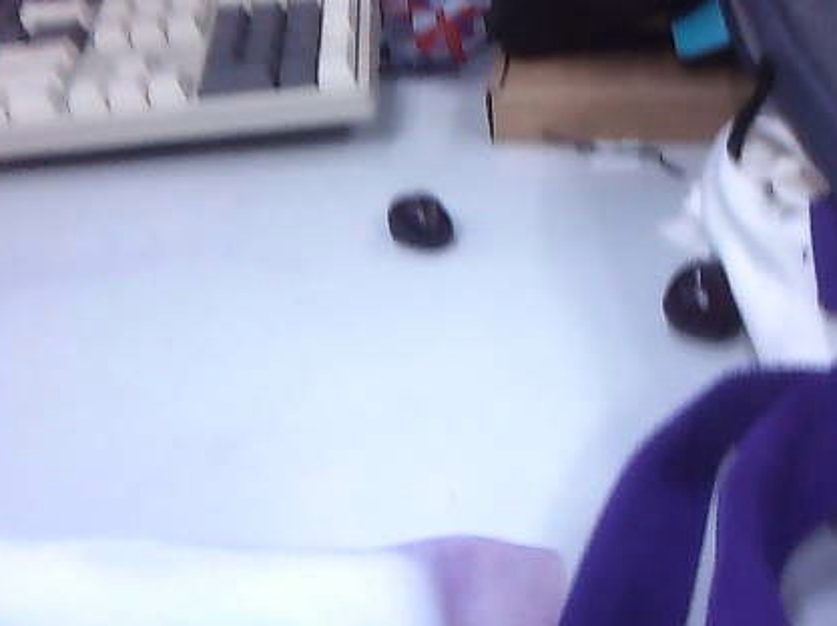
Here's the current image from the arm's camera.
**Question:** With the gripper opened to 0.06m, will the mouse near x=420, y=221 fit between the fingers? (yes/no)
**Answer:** Yes.

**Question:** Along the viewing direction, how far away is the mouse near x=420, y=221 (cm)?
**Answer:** Looks like 38.7cm.

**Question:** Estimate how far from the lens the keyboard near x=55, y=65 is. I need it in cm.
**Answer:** It's roughly 46.2cm from the lens.

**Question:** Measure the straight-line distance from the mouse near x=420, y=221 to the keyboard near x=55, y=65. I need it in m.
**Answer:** 0.223m or so.

